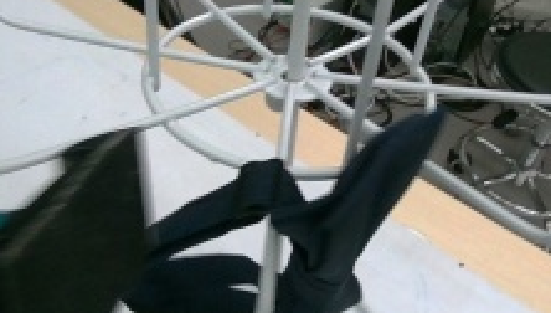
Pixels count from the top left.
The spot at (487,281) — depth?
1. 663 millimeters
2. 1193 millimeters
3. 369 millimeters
3. 369 millimeters

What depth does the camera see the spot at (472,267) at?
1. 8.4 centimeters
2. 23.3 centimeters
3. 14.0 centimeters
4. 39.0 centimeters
4. 39.0 centimeters

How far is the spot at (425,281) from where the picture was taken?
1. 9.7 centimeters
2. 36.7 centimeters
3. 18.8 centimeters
2. 36.7 centimeters

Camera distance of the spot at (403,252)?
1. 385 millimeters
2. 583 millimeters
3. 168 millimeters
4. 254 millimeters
1. 385 millimeters

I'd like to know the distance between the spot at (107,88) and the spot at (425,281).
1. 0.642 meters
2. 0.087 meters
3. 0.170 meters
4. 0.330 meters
4. 0.330 meters

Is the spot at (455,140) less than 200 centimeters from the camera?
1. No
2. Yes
2. Yes

